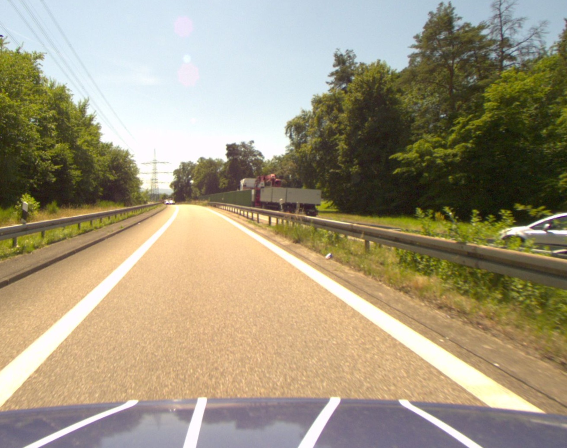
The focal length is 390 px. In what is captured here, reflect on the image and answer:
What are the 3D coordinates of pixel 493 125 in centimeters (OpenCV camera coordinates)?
(1482, -731, 3238)

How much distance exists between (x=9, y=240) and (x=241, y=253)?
5.96 metres

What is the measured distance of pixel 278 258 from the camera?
33.4ft

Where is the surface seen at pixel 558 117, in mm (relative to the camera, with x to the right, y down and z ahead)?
(20258, -8308, 34751)

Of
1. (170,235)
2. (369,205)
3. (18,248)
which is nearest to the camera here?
(18,248)

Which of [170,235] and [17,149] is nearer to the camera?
[170,235]

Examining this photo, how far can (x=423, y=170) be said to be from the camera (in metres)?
36.3

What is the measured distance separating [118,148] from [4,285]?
164ft

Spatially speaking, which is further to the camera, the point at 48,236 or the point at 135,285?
the point at 48,236

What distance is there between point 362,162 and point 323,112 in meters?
8.93

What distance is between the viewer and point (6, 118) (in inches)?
779

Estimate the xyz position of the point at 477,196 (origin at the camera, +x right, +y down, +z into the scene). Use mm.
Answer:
(13804, -2196, 32958)

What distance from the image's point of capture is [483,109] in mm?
33171

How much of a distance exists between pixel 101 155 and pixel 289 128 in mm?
22685

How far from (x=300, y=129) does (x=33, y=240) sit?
1539 inches

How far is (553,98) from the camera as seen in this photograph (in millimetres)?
34742

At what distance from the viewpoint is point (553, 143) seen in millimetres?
32146

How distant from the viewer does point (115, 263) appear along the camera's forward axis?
9.46 m

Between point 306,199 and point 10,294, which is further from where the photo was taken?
point 306,199

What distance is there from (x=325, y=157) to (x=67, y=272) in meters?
36.9

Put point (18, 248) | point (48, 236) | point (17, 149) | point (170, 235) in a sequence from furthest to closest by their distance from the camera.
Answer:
point (17, 149)
point (170, 235)
point (48, 236)
point (18, 248)

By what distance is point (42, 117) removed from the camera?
2703 centimetres

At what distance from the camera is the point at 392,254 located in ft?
25.0
